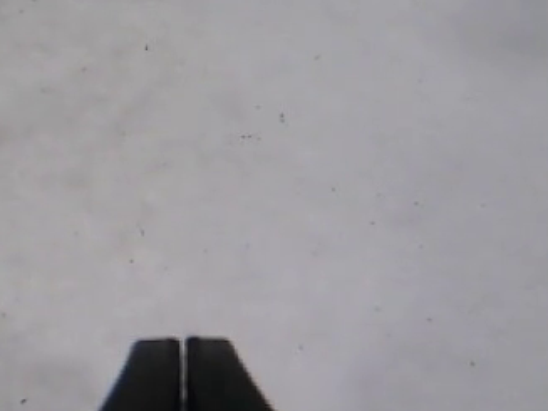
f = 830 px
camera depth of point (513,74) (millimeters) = 323
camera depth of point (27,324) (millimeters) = 261
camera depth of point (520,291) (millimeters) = 277
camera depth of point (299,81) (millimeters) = 317
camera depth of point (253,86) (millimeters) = 315
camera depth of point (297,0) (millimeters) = 339
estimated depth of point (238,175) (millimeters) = 294
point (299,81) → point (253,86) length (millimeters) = 17
